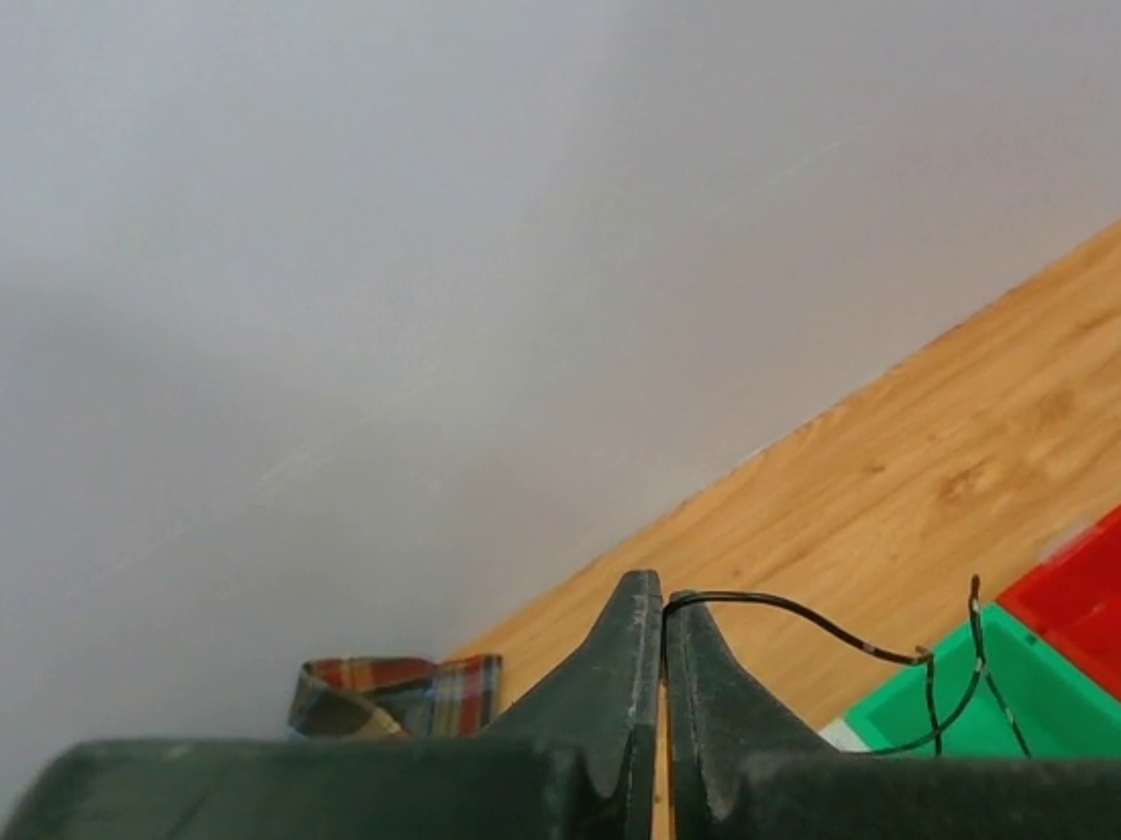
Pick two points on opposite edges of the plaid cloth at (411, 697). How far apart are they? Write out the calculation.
Actual size: about 15.4 cm
Opposite edges: (293, 700), (497, 695)
Size in the image = sqrt((497 - 293)^2 + (700 - 695)^2) = 204 px
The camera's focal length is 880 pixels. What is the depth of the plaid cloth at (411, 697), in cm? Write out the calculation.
Distance = focal length * actual size / size in the image = 880 * 15.4 / 204 = 66.4 cm
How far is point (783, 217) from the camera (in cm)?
66.3
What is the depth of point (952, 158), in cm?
71.6
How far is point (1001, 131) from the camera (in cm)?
72.9
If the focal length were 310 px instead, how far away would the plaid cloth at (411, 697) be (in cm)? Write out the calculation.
Distance = focal length * actual size / size in the image = 310 * 15.4 / 204 = 23.4 cm
